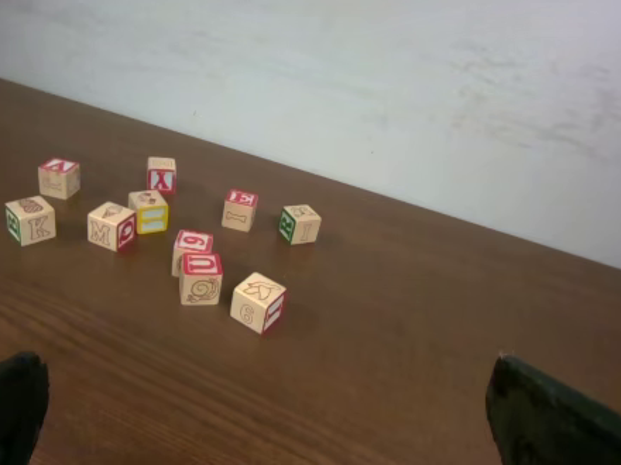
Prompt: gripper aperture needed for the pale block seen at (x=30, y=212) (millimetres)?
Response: Best guess: 38 millimetres.

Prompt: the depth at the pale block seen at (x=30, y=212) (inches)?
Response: The camera is 15.3 inches from the pale block seen at (x=30, y=212).

